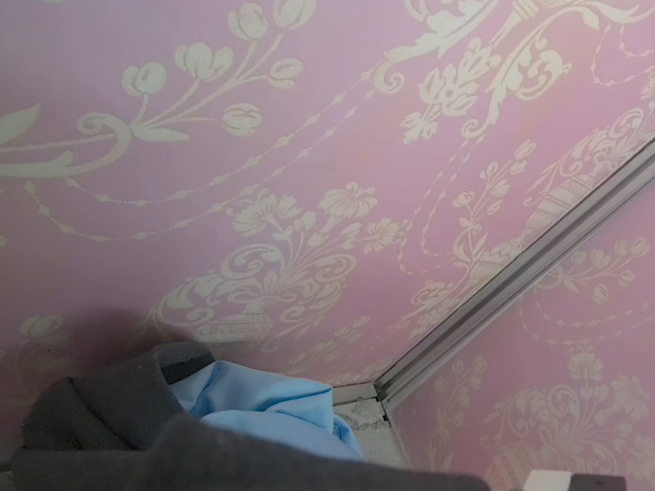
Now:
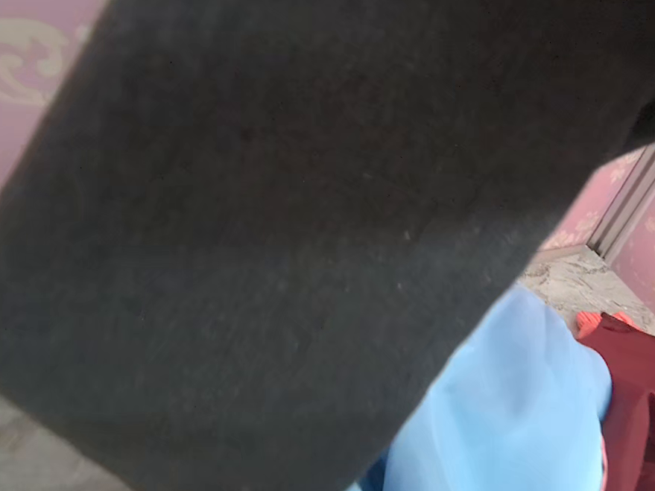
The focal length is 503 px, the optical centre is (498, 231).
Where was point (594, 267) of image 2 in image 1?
[367, 420]
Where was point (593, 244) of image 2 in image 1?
[381, 385]
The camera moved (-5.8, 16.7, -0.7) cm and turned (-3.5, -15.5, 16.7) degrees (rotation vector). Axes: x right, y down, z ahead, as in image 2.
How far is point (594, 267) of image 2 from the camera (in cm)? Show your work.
Same point in image 1: (367, 420)
Lens distortion: small, but non-square pixels can throw off triangulation
Estimated depth ≈ 73.7 cm
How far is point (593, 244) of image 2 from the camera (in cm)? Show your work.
Same point in image 1: (381, 385)
Lens distortion: small, but non-square pixels can throw off triangulation
Estimated depth ≈ 80.7 cm
